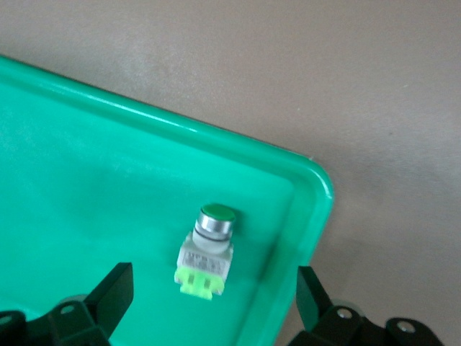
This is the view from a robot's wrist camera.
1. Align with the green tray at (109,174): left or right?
left
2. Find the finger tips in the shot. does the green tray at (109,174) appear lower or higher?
higher
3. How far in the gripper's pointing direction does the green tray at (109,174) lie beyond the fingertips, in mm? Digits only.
61
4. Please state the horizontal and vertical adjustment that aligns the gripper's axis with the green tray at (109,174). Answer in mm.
87 to the left, 58 up
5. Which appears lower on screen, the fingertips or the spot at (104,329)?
the spot at (104,329)
